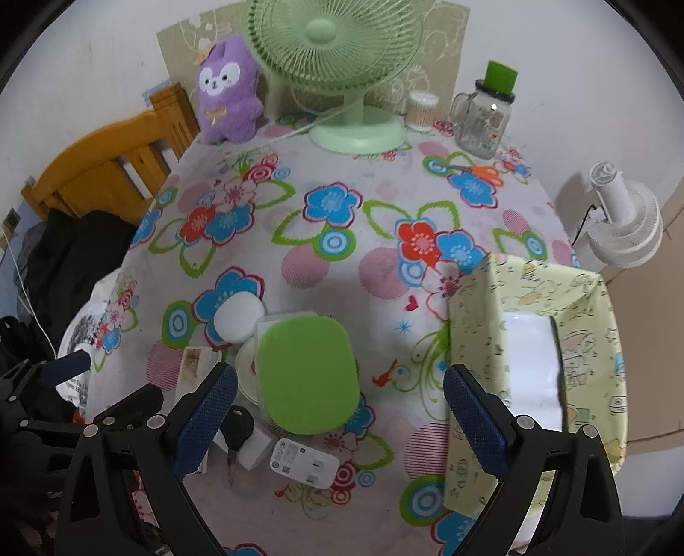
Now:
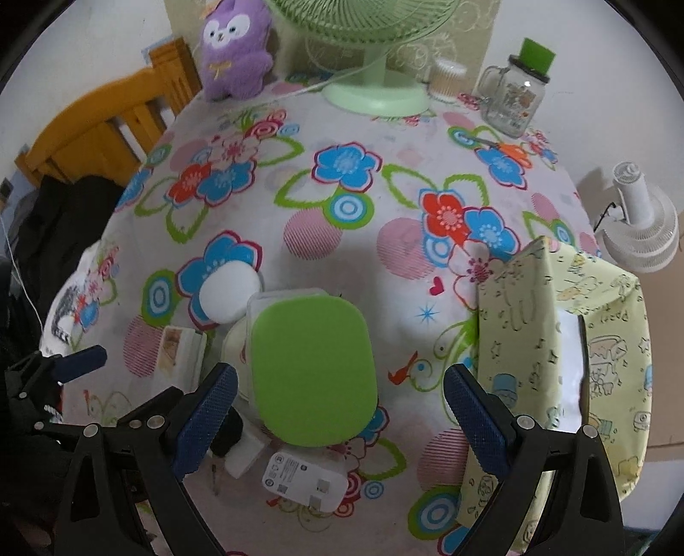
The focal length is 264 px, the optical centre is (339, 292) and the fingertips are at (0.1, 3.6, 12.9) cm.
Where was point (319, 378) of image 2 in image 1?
[312, 380]
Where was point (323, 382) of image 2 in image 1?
[315, 382]
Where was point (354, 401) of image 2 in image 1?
[341, 397]
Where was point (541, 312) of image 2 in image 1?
[489, 315]
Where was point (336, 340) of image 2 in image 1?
[324, 350]
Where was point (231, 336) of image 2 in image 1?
[241, 353]
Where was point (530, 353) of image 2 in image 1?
[482, 349]
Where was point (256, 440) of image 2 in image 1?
[265, 436]
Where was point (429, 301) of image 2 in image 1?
[405, 316]
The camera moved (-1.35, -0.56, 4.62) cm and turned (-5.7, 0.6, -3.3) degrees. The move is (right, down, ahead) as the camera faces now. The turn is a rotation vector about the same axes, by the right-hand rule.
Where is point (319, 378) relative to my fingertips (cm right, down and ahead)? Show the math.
Same point in image 1: (312, 380)
Lens distortion: small
Without the rotation = (312, 380) rotated by (5.7, -0.6, 3.3) degrees = (306, 350)
Disparity in y = 350 − 378 = -28 px
Pixels from centre = 350 − 292 = 58 px
Depth = (focal length × move down − pixels from centre × move ahead) / disparity = (264 × (-0.56) − 58 × 4.62) / (-28) = (-147.84 − 267.96) / (-28) = -415.8 / (-28) = 14.8 cm
Right of the camera ≈ -1.2 cm
Down from the camera ≈ 5.0 cm
From the fingertips = (right, down, depth) − fingertips = (-1.2, 5.0, 14.8) − (0.1, 3.6, 12.9) = (-1.3, 1.4, 1.9) cm
Between the fingers? no
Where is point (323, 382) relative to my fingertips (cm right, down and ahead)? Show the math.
Same point in image 1: (315, 382)
Lens distortion: small
Without the rotation = (315, 382) rotated by (5.7, -0.6, 3.3) degrees = (309, 352)
Disparity in y = 352 − 382 = -30 px
Pixels from centre = 352 − 292 = 60 px
Depth = (focal length × move down − pixels from centre × move ahead) / disparity = (264 × (-0.56) − 60 × 4.62) / (-30) = (-147.84 − 277.2) / (-30) = -425.04 / (-30) = 14.2 cm
Right of the camera ≈ -0.9 cm
Down from the camera ≈ 5.0 cm
From the fingertips = (right, down, depth) − fingertips = (-0.9, 5.0, 14.2) − (0.1, 3.6, 12.9) = (-1.0, 1.4, 1.3) cm
Between the fingers? maybe
